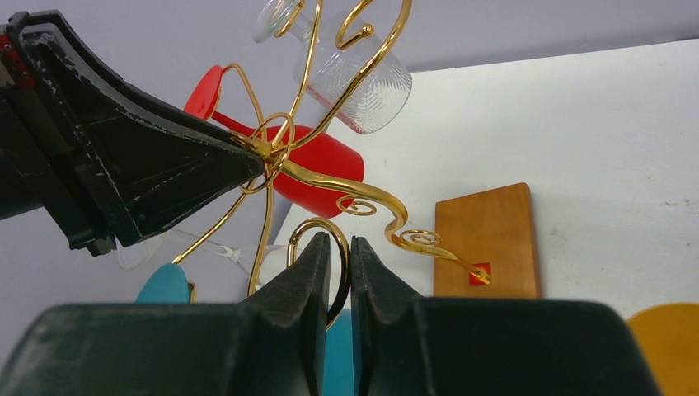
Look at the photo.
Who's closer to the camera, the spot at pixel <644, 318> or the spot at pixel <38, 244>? The spot at pixel <644, 318>
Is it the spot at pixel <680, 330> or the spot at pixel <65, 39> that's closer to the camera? The spot at pixel <65, 39>
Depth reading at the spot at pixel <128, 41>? 20.3 inches
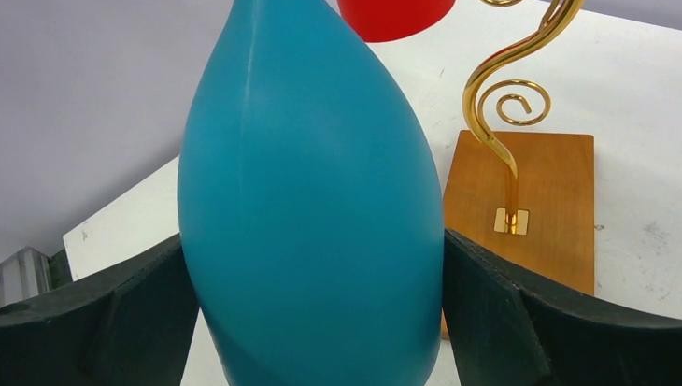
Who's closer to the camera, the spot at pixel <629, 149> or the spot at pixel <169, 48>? The spot at pixel <629, 149>
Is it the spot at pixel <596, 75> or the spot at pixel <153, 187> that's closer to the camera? The spot at pixel <596, 75>
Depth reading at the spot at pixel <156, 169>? 22.7 inches
